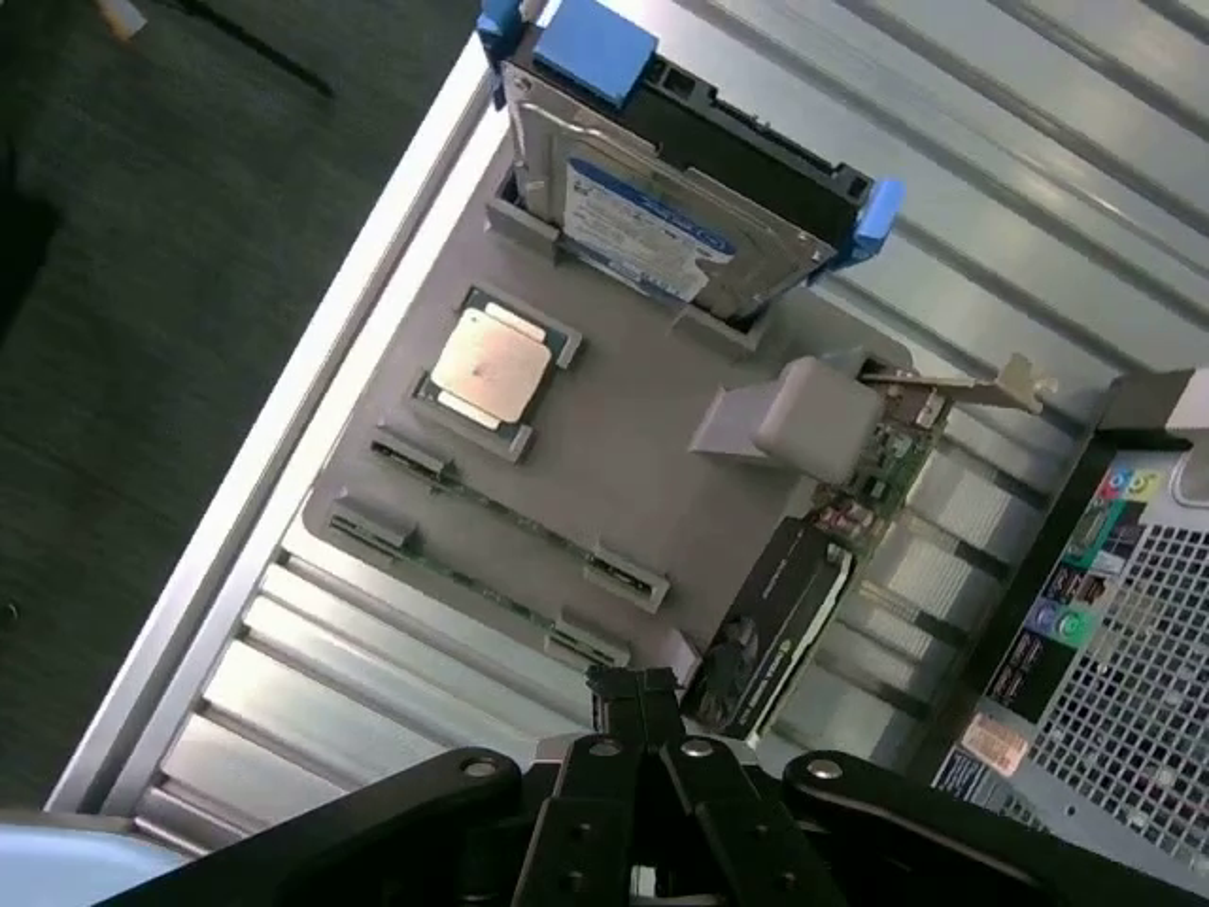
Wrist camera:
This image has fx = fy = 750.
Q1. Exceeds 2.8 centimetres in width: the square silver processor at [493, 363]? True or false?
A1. true

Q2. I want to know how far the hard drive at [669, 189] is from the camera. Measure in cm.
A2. Roughly 20.9 centimetres from the viewpoint.

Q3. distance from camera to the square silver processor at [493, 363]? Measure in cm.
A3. The depth is 32.3 centimetres.

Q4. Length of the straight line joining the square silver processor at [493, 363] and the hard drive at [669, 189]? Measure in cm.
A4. 13.6 centimetres or so.

